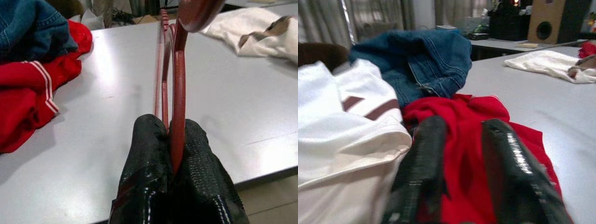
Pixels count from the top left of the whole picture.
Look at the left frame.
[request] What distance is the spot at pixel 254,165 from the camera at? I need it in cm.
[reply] 21.5 centimeters
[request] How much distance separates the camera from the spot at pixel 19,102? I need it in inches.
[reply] 10.2 inches
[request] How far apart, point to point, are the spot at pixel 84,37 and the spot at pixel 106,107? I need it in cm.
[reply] 34.0 centimeters
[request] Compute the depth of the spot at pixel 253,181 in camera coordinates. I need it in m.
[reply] 0.203 meters
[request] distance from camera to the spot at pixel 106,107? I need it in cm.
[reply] 31.9 centimeters
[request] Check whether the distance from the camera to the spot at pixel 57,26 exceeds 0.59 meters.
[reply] no
